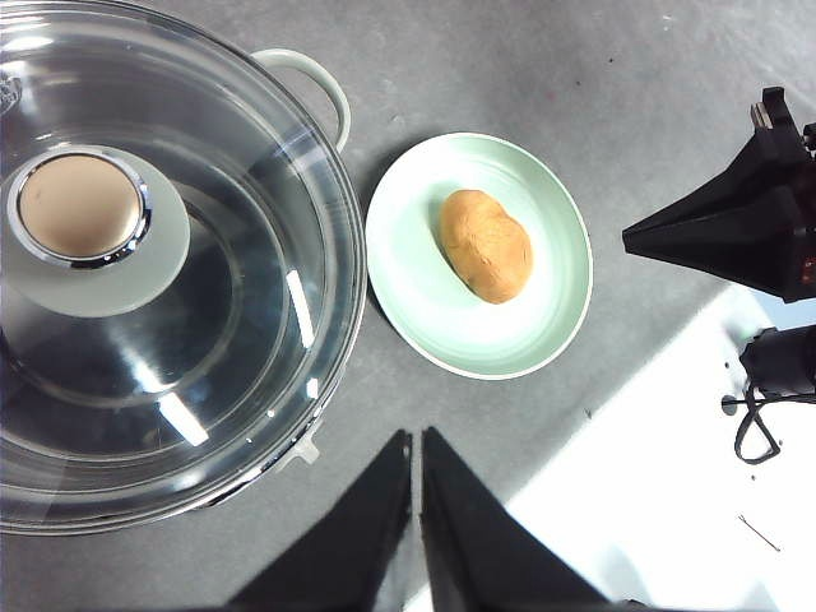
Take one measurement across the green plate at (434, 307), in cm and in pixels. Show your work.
Actual size ≈ 20.4 cm
Edges: (479, 134), (479, 379)
Size in pixels = 379 − 134 = 245 px
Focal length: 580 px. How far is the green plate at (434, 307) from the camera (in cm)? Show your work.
Depth = focal length × actual size / size in pixels = 580 × 20.4 / 245 = 48.3 cm
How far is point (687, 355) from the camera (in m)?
0.552
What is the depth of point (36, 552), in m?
0.344
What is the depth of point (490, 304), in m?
0.486
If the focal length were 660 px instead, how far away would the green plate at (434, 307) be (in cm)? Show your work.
Depth = focal length × actual size / size in pixels = 660 × 20.4 / 245 = 55.0 cm
